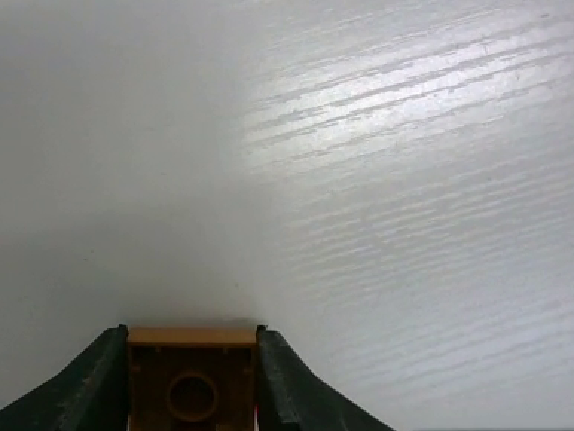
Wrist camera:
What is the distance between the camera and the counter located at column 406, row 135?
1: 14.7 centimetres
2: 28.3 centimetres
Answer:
1
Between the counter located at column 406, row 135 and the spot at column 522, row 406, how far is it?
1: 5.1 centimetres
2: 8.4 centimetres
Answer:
2
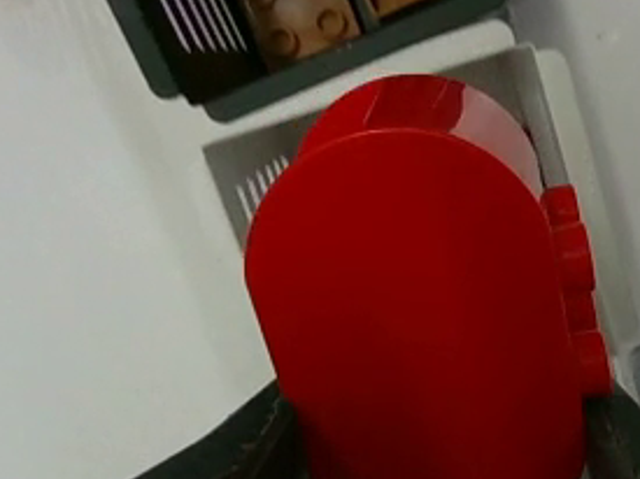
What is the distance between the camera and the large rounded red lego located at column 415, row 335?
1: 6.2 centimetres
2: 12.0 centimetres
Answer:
2
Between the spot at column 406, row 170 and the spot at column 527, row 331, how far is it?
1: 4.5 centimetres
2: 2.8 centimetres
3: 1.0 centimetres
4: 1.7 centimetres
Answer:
2
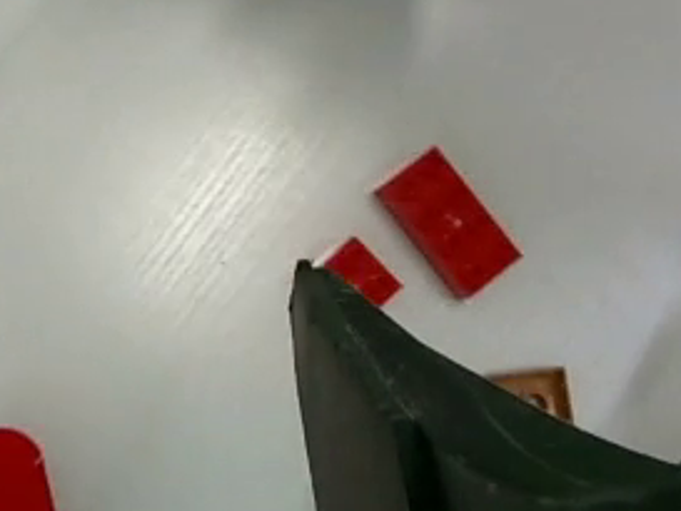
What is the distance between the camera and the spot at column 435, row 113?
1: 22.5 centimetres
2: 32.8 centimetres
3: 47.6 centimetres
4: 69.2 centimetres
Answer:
3
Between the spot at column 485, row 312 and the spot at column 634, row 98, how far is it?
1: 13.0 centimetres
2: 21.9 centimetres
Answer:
1
